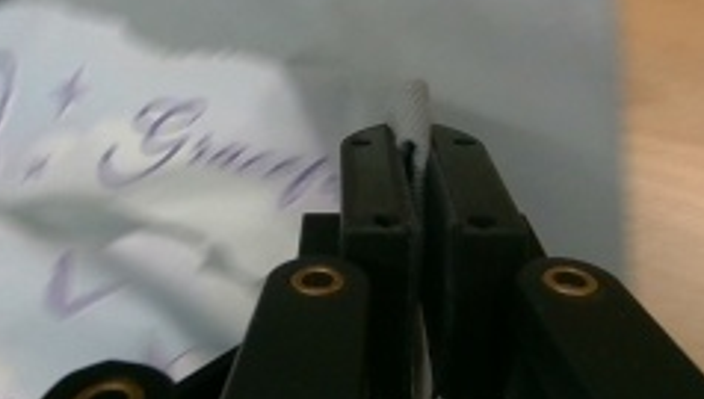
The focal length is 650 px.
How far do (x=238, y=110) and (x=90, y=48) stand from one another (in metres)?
0.053

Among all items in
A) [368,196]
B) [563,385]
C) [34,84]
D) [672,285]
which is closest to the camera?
[563,385]

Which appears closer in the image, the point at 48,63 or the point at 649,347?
the point at 649,347

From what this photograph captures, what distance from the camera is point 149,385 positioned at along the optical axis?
0.063m

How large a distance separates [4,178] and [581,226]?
0.159 m

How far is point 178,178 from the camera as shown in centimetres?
17.7

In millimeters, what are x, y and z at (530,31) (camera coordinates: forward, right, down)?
(181, 51, -48)

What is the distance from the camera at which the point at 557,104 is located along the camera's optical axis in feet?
0.572

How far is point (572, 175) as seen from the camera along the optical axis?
16.9 centimetres

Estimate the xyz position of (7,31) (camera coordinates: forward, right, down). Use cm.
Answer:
(19.6, -10.8, -5.3)

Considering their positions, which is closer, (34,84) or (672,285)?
(672,285)

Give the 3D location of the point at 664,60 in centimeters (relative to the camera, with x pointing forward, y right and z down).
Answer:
(17.7, 8.7, -3.9)

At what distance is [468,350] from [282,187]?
9.8 centimetres

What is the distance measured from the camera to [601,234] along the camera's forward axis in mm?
164

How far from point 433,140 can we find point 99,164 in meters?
0.108

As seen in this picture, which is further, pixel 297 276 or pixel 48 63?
pixel 48 63

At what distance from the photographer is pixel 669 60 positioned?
0.177m

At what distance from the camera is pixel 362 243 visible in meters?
0.082

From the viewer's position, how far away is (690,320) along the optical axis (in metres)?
0.158

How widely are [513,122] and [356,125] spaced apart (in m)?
0.042

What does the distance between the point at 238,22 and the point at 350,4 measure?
34 mm

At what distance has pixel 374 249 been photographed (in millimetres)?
82

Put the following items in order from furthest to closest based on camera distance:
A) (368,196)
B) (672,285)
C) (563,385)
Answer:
1. (672,285)
2. (368,196)
3. (563,385)
